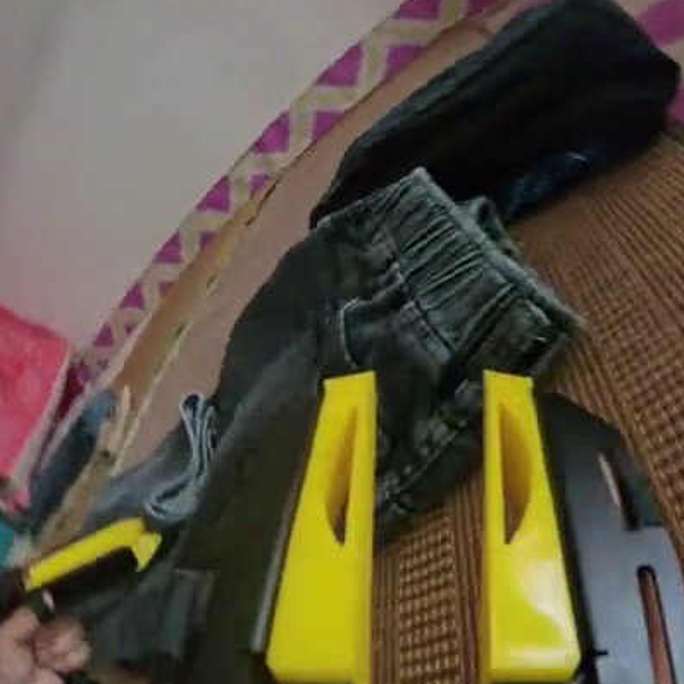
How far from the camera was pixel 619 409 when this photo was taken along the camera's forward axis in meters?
0.23

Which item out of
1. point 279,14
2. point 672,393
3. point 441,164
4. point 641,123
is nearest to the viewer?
point 672,393

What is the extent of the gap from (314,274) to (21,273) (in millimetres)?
3211

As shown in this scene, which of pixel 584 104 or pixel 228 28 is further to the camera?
pixel 228 28

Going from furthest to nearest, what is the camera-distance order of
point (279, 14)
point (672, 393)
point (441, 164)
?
1. point (279, 14)
2. point (441, 164)
3. point (672, 393)

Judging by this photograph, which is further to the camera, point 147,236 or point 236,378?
point 147,236

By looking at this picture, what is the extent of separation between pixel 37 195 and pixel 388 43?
2.14 m

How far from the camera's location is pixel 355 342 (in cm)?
38.3

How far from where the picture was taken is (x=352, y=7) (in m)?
1.97

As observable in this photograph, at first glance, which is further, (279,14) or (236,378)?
(279,14)

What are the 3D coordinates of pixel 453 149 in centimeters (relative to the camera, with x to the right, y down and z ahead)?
(10.2, -18.7, 44.2)

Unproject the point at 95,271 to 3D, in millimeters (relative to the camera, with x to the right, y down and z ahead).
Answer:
(-1544, -445, 2884)

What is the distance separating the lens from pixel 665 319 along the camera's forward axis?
0.771ft

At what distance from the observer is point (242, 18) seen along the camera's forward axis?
202.7 centimetres

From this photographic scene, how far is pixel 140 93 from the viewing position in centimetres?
225.9

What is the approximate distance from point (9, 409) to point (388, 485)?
133.38 inches

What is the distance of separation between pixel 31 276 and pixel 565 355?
136.16 inches

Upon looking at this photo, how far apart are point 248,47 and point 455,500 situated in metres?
2.42

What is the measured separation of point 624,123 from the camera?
332mm

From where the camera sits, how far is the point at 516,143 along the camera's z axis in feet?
1.31

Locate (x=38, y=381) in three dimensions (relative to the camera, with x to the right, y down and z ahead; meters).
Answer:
(-2.060, 0.232, 3.009)

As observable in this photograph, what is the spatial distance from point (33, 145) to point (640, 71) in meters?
3.06

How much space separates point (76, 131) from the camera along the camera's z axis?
7.808 ft
